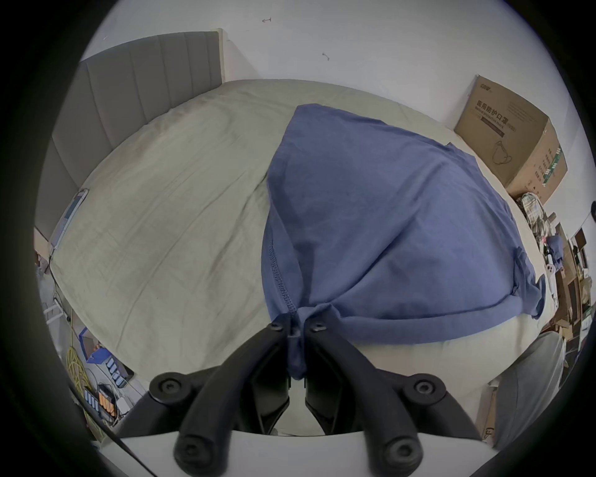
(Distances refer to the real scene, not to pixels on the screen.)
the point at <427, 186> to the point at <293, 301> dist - 29.0 centimeters
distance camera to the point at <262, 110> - 34.0 centimeters
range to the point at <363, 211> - 19.8 centimeters
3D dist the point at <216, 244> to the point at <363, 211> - 16.4 centimeters
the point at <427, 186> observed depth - 24.3 centimeters
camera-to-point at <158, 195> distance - 17.7 centimeters
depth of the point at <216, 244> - 14.8 centimeters
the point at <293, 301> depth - 13.1 centimeters
